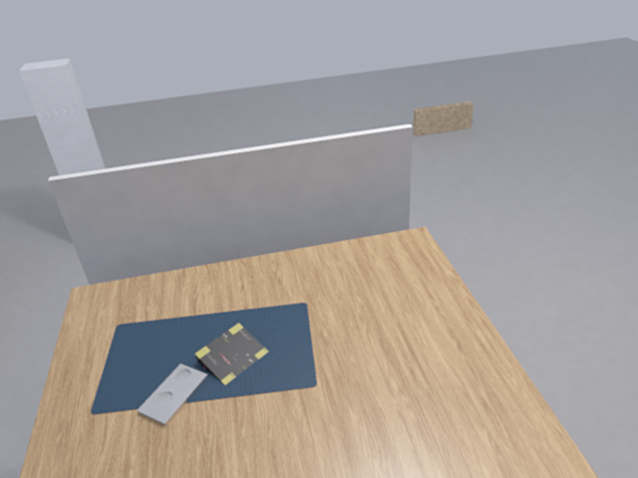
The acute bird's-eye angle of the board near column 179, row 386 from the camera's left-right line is 62 degrees.
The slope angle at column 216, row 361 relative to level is 16 degrees.
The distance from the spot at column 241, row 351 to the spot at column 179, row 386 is 144 millimetres.
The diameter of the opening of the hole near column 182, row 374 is 35 millimetres.
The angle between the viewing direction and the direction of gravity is 55 degrees.
